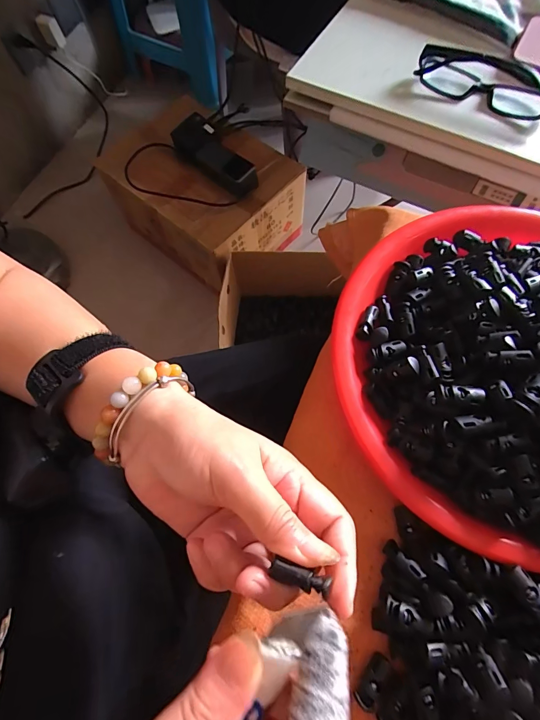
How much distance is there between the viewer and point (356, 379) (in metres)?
0.252

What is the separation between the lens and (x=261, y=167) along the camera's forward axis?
0.759 metres

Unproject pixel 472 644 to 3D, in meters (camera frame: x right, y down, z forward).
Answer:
(0.114, 0.160, 0.205)

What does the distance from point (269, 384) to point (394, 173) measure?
35.7cm

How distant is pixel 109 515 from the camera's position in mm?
268

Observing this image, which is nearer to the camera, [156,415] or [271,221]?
[156,415]

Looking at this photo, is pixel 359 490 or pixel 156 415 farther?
pixel 359 490

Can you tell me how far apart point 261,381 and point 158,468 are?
0.152 meters

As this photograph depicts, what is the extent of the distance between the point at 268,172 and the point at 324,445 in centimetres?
66.5

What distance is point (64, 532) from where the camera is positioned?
0.809 feet

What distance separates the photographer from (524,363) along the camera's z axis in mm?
222

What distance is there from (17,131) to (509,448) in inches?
48.84

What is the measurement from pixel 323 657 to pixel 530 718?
13.0cm

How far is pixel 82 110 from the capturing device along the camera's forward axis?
3.318 feet

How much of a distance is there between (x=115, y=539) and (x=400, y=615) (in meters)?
0.199

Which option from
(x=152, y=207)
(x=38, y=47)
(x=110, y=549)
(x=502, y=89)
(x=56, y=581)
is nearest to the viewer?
(x=56, y=581)

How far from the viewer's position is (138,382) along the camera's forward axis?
20.2 centimetres

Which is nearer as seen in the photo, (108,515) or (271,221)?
(108,515)

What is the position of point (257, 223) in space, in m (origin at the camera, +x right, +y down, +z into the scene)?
(-0.026, -0.280, 0.732)

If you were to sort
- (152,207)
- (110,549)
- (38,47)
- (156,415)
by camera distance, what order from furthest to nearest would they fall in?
1. (38,47)
2. (152,207)
3. (110,549)
4. (156,415)

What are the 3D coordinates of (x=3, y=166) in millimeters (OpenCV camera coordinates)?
(-771, -560, 1029)

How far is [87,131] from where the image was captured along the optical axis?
1.053 metres

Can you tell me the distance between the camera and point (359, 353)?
0.269m
